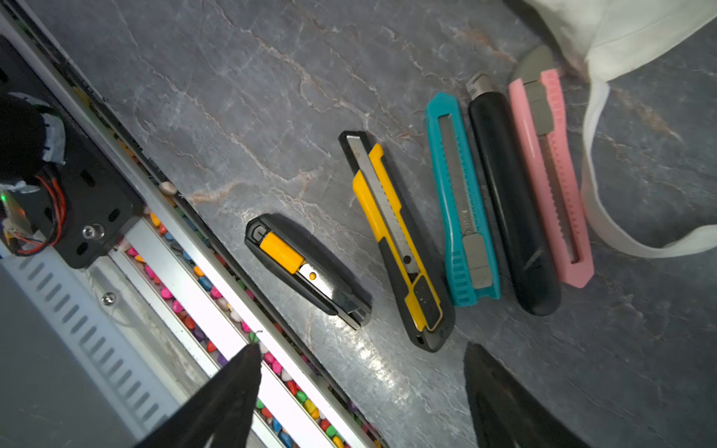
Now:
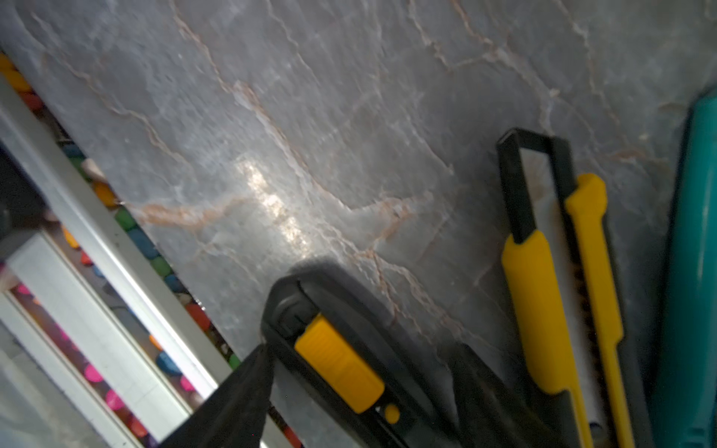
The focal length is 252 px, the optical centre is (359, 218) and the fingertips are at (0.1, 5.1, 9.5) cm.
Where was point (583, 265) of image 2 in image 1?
[379, 179]
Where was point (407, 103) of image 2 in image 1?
[305, 129]
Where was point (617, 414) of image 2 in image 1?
[410, 246]
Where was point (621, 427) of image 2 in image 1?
[413, 252]
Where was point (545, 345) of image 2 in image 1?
[371, 219]
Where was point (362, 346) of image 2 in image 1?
[291, 242]
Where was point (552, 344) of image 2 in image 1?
[373, 217]
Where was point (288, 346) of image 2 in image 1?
[257, 248]
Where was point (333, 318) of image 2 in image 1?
[276, 231]
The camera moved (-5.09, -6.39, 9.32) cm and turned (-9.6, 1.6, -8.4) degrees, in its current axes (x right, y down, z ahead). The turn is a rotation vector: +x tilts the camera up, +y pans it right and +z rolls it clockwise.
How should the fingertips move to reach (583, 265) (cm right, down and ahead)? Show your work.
Match in image 1: (379, 179)
Lens distortion: small
With the camera's turn undone = (379, 179) rotated by (9.6, -1.6, 8.4) degrees = (381, 137)
Parallax in x = 381 - 583 = -202 px
Pixels from centre = 381 - 359 = 22 px
Depth = (focal length · move right - pixels from centre · move ahead) / parallax = (252 · (-5.09) - 22 · 9.32) / (-202) = (-1282.68 - 205.04) / (-202) = -1487.72 / (-202) = 7.4 cm
Right of the camera = (x - centre x) · depth / focal length = (583 - 359) · 7.4 / 252 = 6.6 cm
Down from the camera = (y - centre y) · depth / focal length = (265 - 218) · 7.4 / 252 = 1.4 cm
From the fingertips = (right, down, depth) - fingertips = (6.6, 1.4, 7.4) - (0.1, 5.1, 9.5) = (6.5, -3.7, -2.1) cm
Would the fingertips close on that exact spot? no
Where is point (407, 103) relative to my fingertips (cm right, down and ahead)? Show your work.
Match in image 1: (305, 129)
Lens distortion: small
With the camera's turn undone = (305, 129) rotated by (9.6, -1.6, 8.4) degrees = (311, 69)
Parallax in x = 311 - 407 = -96 px
Pixels from centre = 311 - 359 = -48 px
Depth = (focal length · move right - pixels from centre · move ahead) / parallax = (252 · (-5.09) - (-48) · 9.32) / (-96) = (-1282.68 - (-447.36)) / (-96) = -835.32 / (-96) = 8.7 cm
Right of the camera ≈ 1.7 cm
Down from the camera ≈ -3.7 cm
From the fingertips = (right, down, depth) - fingertips = (1.7, -3.7, 8.7) - (0.1, 5.1, 9.5) = (1.6, -8.8, -0.8) cm
Would the fingertips close on that exact spot? no
